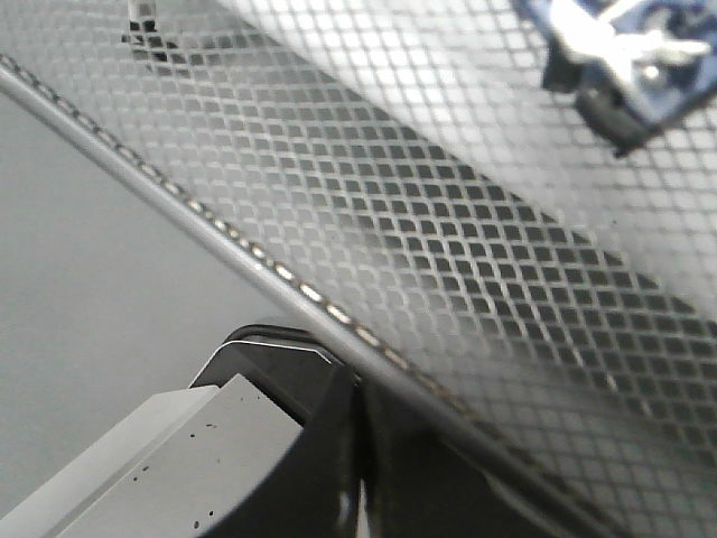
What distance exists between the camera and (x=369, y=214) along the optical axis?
161mm

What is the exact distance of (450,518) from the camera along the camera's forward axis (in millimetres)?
63

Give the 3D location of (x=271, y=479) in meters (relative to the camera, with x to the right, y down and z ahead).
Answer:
(-0.011, 0.030, 0.074)

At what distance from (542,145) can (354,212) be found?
70mm

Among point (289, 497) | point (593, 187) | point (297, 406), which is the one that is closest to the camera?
point (289, 497)

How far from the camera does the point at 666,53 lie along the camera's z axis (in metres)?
0.152

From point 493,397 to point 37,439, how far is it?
4.098ft

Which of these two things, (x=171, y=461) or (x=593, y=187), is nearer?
(x=593, y=187)

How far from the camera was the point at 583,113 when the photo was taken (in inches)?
6.40

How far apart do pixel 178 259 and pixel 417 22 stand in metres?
0.943

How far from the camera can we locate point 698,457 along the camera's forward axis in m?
0.127

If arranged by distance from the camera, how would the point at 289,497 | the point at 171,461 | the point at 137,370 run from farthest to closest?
the point at 137,370 > the point at 171,461 > the point at 289,497

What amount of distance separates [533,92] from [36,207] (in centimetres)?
120.0

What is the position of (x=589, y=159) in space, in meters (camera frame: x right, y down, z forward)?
(0.076, -0.031, 0.179)

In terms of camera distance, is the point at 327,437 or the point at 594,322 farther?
the point at 594,322

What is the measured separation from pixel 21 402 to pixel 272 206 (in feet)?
4.010

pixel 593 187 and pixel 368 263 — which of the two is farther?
pixel 593 187

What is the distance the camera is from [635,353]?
0.148 m

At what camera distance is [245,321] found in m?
1.026

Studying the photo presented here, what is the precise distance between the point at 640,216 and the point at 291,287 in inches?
4.76

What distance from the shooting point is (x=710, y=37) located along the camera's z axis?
0.149 metres

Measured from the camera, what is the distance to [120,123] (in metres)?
0.146

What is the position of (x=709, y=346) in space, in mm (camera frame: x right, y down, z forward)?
(96, 25, 151)
